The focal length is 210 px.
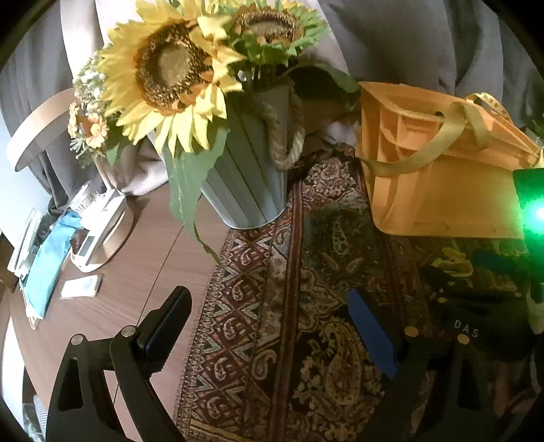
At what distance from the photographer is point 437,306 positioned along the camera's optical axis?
147 mm

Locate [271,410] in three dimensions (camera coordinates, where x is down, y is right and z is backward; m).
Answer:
(0.145, 0.001, -0.124)

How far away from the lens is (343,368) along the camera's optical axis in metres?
0.138

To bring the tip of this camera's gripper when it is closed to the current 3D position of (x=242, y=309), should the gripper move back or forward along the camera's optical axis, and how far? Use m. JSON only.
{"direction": "forward", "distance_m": 0.066}

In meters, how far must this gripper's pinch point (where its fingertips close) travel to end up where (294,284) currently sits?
0.080

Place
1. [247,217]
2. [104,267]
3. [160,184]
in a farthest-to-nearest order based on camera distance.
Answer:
[160,184]
[104,267]
[247,217]

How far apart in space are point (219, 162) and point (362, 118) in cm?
21.3

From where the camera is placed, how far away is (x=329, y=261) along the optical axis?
0.701 ft

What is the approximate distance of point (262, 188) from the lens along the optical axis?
0.733 feet

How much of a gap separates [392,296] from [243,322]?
0.147 meters

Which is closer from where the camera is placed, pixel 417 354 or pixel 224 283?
pixel 417 354

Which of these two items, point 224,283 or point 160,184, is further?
point 160,184

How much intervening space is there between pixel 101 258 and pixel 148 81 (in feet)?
1.066

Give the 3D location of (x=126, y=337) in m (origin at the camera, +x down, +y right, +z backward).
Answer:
(0.043, -0.058, -0.062)

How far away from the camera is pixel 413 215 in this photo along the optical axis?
0.613 ft

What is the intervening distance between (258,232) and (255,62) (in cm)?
20.0

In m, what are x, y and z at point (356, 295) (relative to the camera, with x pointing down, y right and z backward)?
(0.034, 0.045, -0.100)

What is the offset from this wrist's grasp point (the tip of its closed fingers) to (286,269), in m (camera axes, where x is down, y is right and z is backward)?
(0.006, 0.018, -0.088)

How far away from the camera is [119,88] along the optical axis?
79 millimetres

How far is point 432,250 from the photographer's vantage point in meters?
0.189

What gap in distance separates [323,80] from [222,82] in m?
0.200

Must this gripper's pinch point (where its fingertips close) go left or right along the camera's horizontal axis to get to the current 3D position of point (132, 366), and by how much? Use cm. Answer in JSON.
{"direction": "left", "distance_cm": 4.6}

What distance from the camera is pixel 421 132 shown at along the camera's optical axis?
11.9 cm

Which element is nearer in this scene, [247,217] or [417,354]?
[417,354]

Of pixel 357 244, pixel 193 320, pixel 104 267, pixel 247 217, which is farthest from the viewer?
pixel 104 267

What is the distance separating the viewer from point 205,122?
0.094 meters

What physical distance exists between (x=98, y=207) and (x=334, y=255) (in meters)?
0.451
